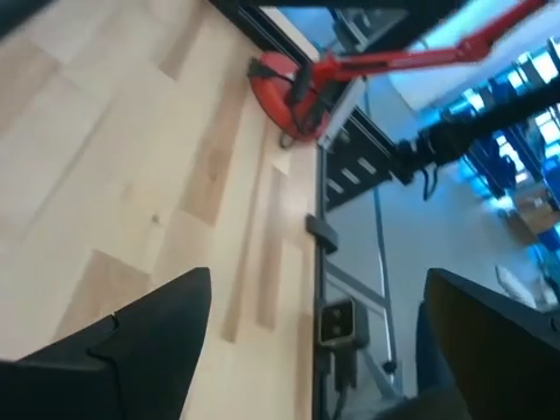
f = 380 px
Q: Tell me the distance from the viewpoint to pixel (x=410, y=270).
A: 2.73 meters.
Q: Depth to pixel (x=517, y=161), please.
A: 4.44 meters.
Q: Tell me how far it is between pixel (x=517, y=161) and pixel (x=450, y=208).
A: 1.21 meters.
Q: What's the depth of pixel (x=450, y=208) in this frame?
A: 4.06 meters.
